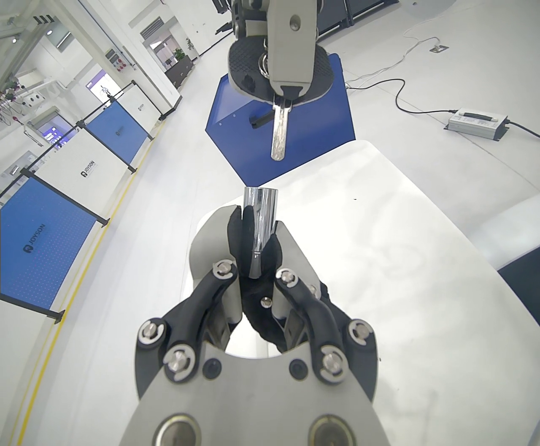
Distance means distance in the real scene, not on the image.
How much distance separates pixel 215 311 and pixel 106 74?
691.0 cm

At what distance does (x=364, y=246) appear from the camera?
39.2cm

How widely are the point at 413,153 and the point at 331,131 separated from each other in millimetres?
925

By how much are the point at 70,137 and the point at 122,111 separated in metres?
1.54

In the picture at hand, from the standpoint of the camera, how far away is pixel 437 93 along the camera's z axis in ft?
4.47

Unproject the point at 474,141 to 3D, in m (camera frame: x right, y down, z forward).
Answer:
(1.205, -0.476, 1.029)

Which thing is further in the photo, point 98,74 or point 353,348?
point 98,74

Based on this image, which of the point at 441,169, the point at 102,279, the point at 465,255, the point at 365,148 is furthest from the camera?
the point at 102,279

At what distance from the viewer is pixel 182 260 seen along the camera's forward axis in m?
1.65

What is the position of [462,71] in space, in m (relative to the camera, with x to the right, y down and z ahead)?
(1.561, -1.188, 1.366)

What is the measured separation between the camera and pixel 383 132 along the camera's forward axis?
4.638ft

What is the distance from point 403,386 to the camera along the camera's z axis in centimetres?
25.2

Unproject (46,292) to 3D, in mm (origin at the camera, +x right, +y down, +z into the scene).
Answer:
(-2488, 765, 2177)

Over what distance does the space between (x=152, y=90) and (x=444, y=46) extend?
20.062ft

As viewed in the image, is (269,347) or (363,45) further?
(363,45)

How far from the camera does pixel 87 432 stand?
1.13m

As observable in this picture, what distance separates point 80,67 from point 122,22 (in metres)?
1.42

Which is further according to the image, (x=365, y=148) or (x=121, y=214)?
(x=121, y=214)

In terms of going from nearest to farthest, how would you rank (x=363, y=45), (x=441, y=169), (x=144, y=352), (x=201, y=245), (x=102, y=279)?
(x=144, y=352), (x=201, y=245), (x=441, y=169), (x=102, y=279), (x=363, y=45)

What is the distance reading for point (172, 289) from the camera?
1.51 meters

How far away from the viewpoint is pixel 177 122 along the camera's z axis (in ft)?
15.50

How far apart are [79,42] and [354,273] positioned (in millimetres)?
6477

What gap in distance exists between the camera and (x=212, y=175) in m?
2.25
